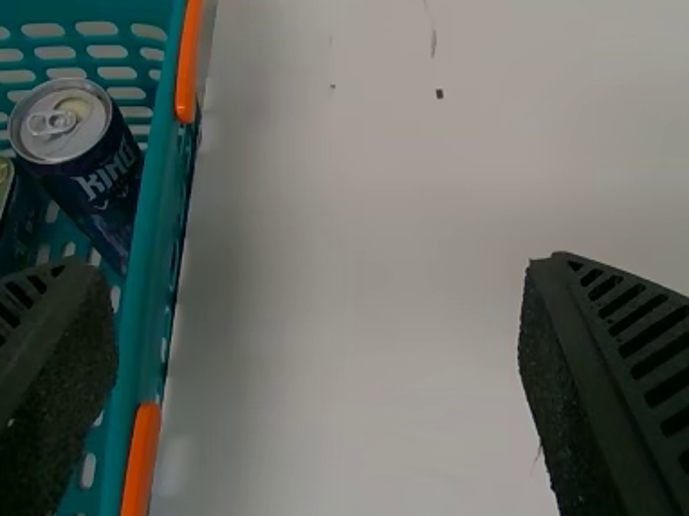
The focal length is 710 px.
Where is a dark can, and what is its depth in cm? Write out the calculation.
Position in the image: (69, 136)
Edge pixels: (55, 199), (131, 136)
Span in pixels = sqrt((131 - 55)**2 + (199 - 136)**2) = 99 px
Actual span ~ 5.3 cm
Distance = focal length * actual span / span in pixels = 710 * 5.3 / 99 = 38.0 cm
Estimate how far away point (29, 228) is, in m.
0.497
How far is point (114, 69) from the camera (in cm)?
44.4
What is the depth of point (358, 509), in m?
0.289
